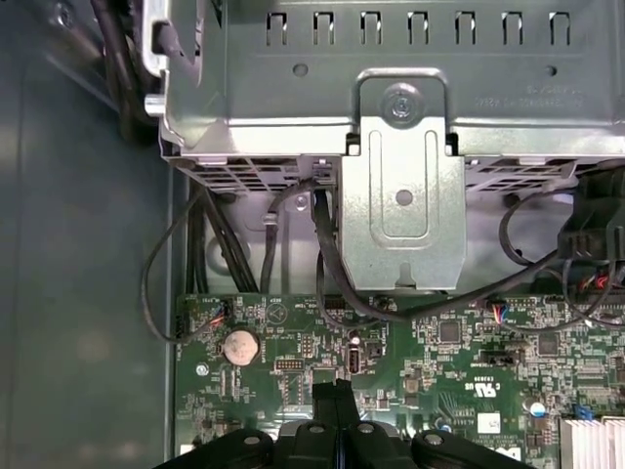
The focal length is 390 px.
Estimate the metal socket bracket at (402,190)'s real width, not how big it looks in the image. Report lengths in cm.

4.8

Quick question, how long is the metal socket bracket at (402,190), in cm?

7.9

